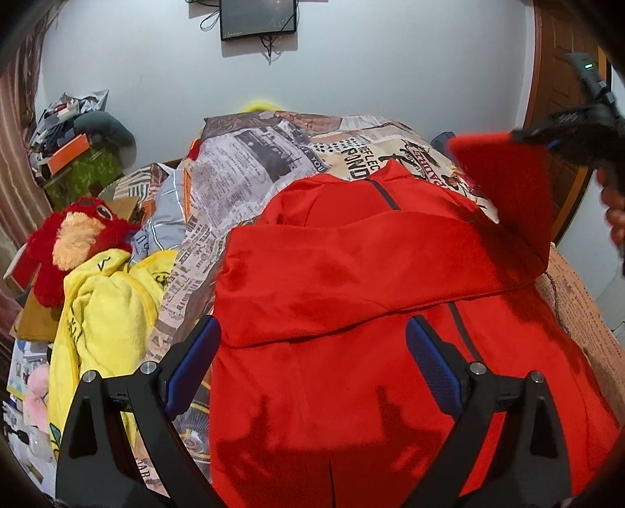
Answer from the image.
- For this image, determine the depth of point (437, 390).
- About 7.3 centimeters.
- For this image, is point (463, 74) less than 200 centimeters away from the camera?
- Yes.
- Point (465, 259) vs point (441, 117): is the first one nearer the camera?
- Yes.
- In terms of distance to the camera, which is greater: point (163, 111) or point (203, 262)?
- Point (163, 111).
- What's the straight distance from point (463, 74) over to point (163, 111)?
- About 197.1 centimeters.
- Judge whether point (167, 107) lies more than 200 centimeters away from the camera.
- No.
